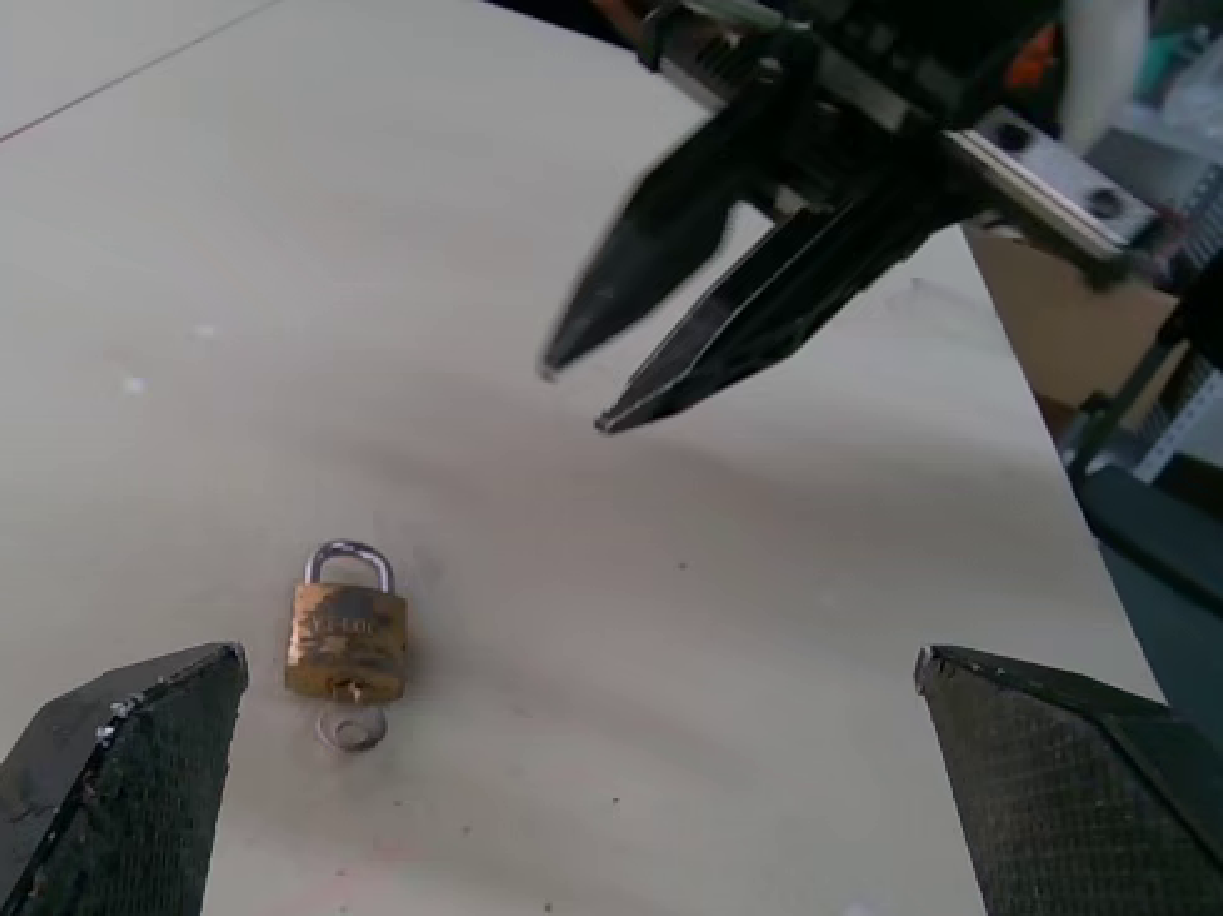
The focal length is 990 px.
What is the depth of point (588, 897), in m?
0.173
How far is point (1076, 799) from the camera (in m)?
0.076
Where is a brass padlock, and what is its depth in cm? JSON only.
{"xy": [353, 631], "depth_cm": 19.7}
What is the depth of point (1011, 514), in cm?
31.2
